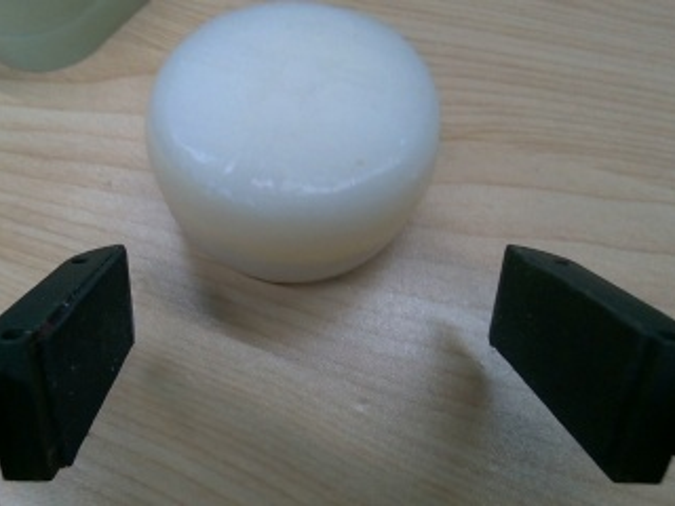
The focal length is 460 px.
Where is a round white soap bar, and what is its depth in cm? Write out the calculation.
Pixel: (294, 114)
Edge pixels: (148, 142), (437, 142)
Span in pixels = 437 - 148 = 289 px
True span: about 6.1 cm
Distance from the camera = focal length * true span / span in pixels = 460 * 6.1 / 289 = 9.7 cm
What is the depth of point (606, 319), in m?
0.07
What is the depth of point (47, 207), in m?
0.13
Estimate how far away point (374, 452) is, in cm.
10.0
